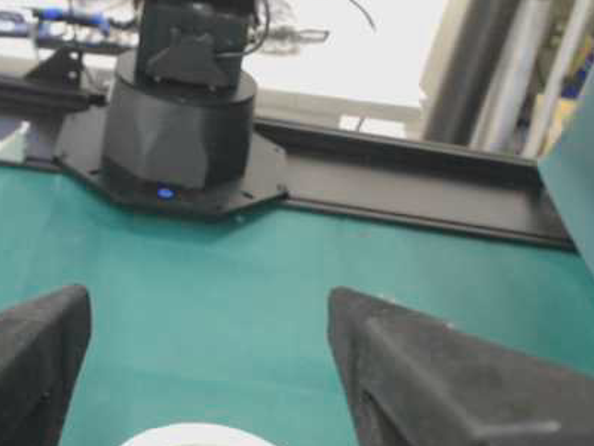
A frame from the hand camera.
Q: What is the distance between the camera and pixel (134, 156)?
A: About 0.768 meters.
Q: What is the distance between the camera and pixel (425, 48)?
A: About 2.393 meters.
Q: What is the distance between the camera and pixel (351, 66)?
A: About 1.263 meters.
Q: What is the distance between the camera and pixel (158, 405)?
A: About 0.567 meters.
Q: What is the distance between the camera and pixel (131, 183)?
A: About 0.763 meters.
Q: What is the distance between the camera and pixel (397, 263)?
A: About 0.781 meters.
